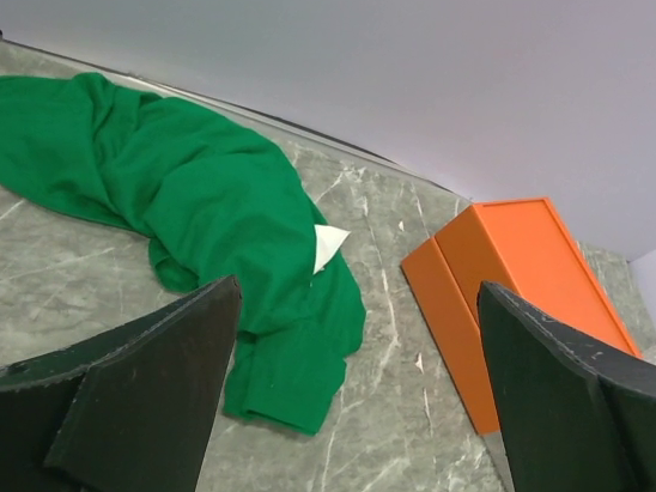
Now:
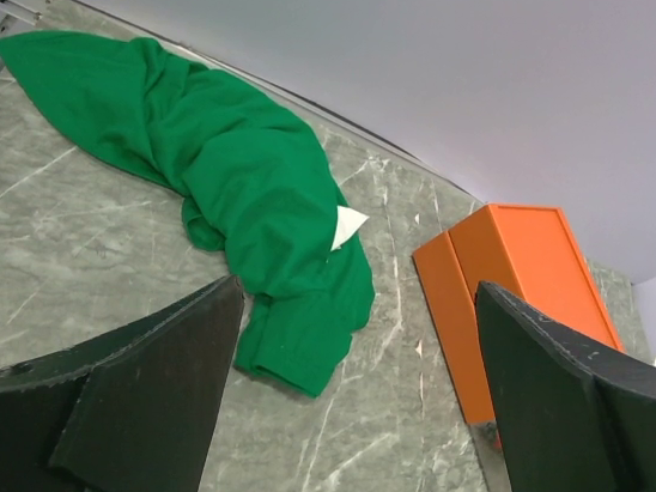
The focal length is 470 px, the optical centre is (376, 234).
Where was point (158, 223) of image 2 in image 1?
[124, 270]
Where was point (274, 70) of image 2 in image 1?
[233, 90]
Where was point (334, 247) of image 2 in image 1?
[317, 269]
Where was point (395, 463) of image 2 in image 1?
[408, 490]
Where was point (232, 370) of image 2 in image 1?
[222, 417]
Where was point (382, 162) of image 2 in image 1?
[358, 171]
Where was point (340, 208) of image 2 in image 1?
[318, 227]
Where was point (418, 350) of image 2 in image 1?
[418, 364]
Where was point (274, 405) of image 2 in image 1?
[272, 448]
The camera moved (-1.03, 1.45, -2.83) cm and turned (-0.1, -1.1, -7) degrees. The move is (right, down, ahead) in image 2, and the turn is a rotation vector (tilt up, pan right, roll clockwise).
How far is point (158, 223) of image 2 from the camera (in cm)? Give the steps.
Same point in image 1: (124, 270)
Lens distortion: small
Without the rotation = (124, 270) rotated by (0.1, 1.1, 7) degrees = (133, 239)
Shift in x = 133 - 158 = -25 px
Pixels from centre = 133 - 376 = -243 px
Depth = (focal length · move right - pixels from centre · move ahead) / shift = (470 · (-1.03) - (-243) · (-2.83)) / (-25) = (-484.1 - 687.69) / (-25) = -1171.79 / (-25) = 46.9 cm
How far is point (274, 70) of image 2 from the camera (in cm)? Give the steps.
Same point in image 1: (233, 90)
Lens distortion: small
Without the rotation = (233, 90) rotated by (0.1, 1.1, 7) degrees = (261, 74)
Shift in x = 261 - 274 = -13 px
Pixels from centre = 261 - 376 = -115 px
Depth = (focal length · move right - pixels from centre · move ahead) / shift = (470 · (-1.03) - (-115) · (-2.83)) / (-13) = (-484.1 - 325.45) / (-13) = -809.55 / (-13) = 62.3 cm
